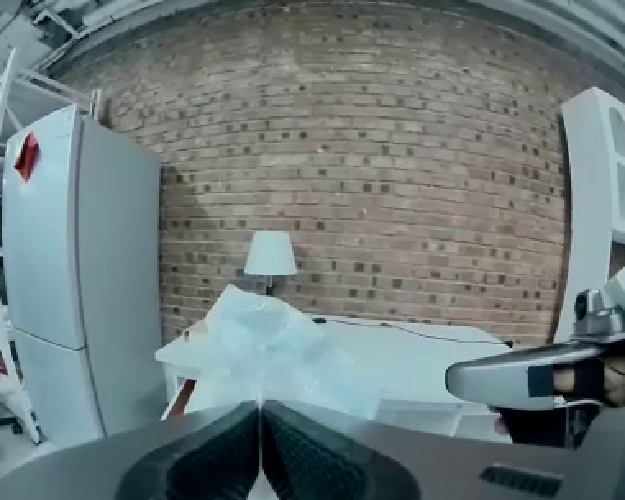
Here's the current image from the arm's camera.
From the look of it, the surface at (x=466, y=209) is 1.124 metres from the camera.
Of the surface at (x=417, y=327) and the surface at (x=117, y=179), nearest the camera position is the surface at (x=117, y=179).
In the real scene, the surface at (x=383, y=350) and the surface at (x=79, y=395) are separated by 1.124 metres, point to point.
Measured from the camera, the surface at (x=112, y=392) is 0.694 metres away.
With the surface at (x=79, y=395) set to zero depth, the surface at (x=184, y=99) sits at 0.569 metres.
